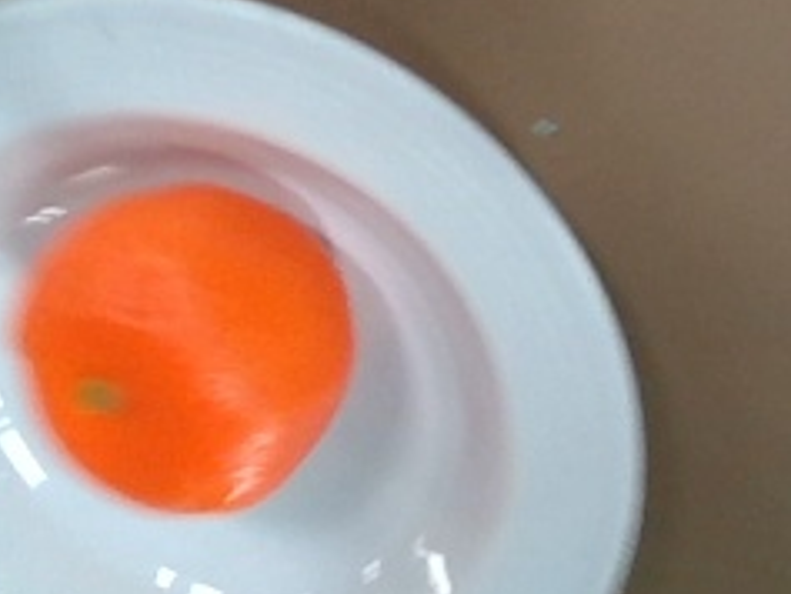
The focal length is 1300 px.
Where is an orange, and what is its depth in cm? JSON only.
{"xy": [181, 328], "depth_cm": 25.9}
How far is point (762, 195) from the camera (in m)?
0.300
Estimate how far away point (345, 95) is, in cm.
27.4
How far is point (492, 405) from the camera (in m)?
0.302
